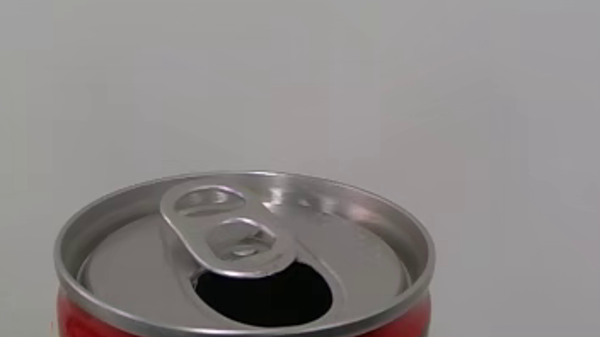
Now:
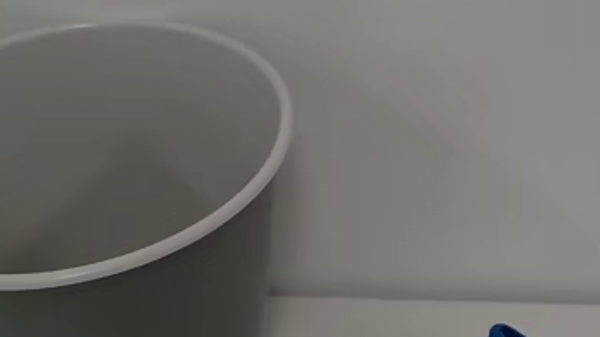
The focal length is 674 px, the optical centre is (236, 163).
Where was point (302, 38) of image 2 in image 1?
out of view
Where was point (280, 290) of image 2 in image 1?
out of view
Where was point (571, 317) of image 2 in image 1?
out of view
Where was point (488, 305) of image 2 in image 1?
out of view
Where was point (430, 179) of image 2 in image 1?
out of view
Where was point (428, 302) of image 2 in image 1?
out of view
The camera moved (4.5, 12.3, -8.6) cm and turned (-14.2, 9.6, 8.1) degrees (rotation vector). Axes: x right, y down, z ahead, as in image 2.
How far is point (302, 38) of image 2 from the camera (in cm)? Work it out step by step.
Same point in image 1: out of view, so can't triangulate
Depth ≈ 38.9 cm
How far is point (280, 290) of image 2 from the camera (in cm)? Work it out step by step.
Same point in image 1: out of view, so can't triangulate
Depth ≈ 53.7 cm
